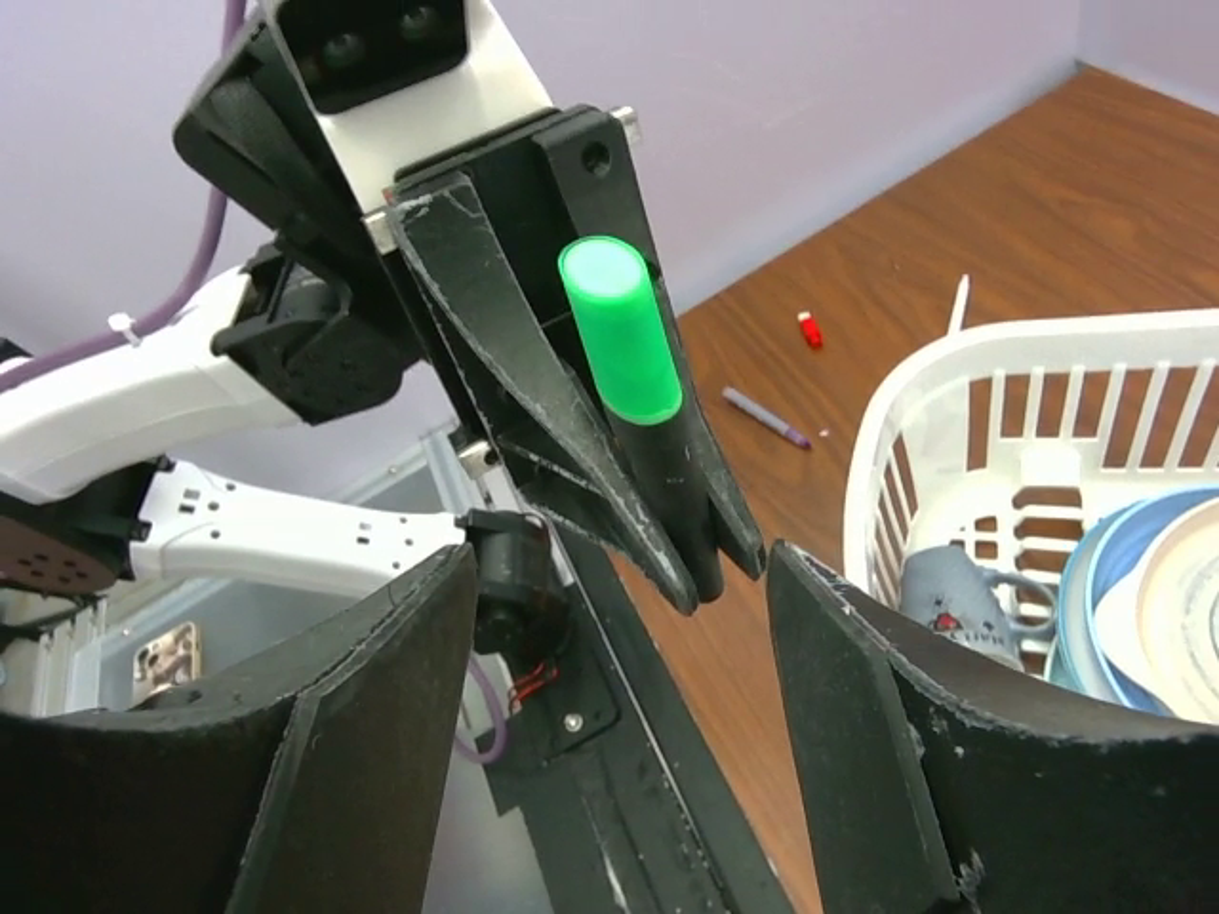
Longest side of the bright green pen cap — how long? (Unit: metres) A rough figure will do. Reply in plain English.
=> Tip to tip, the bright green pen cap measures about 0.04 meters.
